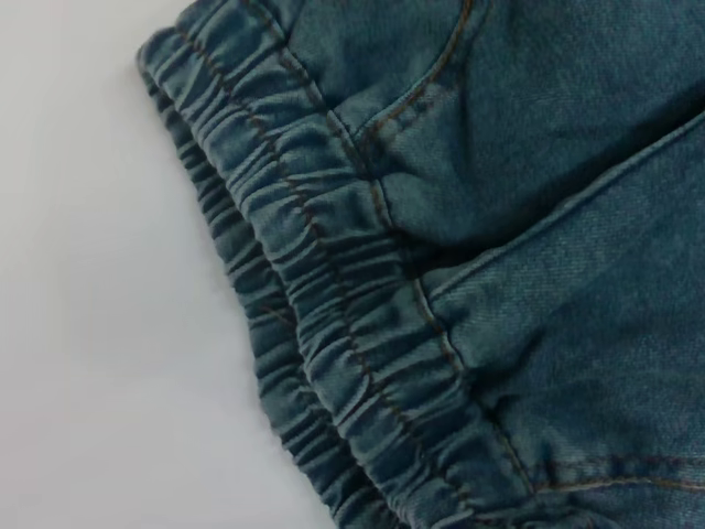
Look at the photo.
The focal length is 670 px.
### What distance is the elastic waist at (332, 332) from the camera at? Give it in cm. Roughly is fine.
Approx. 22 centimetres.

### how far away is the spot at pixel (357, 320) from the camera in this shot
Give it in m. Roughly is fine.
Approx. 0.22 metres.

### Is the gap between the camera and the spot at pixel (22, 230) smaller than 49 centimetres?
Yes.

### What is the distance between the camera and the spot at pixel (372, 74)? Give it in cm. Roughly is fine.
Approx. 23 centimetres.

